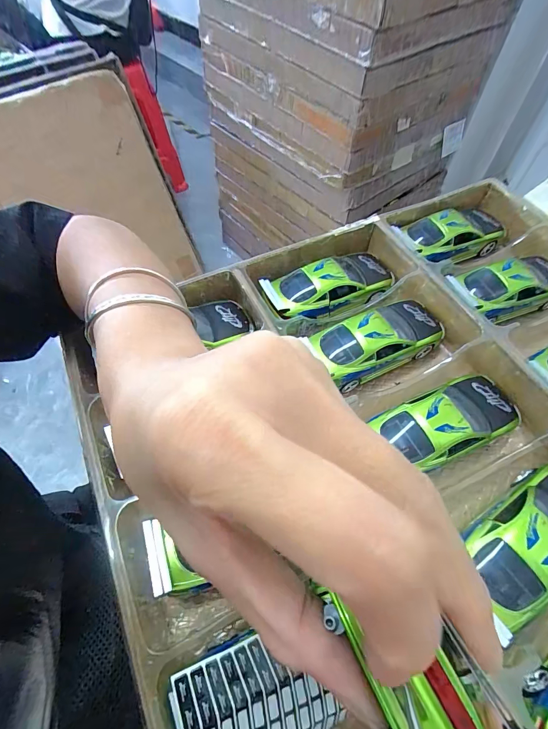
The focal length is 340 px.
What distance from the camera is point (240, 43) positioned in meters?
0.941

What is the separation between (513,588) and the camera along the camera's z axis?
19.1 cm

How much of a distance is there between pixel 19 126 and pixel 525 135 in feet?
4.627

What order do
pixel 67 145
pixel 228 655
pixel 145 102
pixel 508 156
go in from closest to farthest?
pixel 228 655 < pixel 67 145 < pixel 508 156 < pixel 145 102

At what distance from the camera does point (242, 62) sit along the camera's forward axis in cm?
100.1

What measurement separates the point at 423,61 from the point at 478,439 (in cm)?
82.0

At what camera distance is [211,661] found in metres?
0.146

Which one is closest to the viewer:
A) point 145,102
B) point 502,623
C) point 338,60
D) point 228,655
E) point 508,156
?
point 228,655

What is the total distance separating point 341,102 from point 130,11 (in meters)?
1.136

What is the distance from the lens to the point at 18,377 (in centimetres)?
112.6

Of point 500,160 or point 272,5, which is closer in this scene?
point 272,5

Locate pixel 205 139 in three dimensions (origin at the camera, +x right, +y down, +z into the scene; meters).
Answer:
(-0.382, -1.217, 1.968)

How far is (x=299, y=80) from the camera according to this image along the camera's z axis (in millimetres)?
802

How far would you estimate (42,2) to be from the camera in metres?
1.322

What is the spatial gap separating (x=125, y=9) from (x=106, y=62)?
442mm

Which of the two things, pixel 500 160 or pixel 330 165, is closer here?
pixel 330 165

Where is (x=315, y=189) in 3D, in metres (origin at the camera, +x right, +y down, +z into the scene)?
(0.112, -0.468, 0.963)

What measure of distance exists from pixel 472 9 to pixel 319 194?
1.394 feet

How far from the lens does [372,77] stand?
0.679 m

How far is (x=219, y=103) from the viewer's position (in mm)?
1135

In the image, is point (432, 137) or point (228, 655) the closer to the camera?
point (228, 655)

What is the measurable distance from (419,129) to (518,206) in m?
0.653

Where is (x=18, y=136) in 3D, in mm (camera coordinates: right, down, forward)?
(-671, -588, 937)
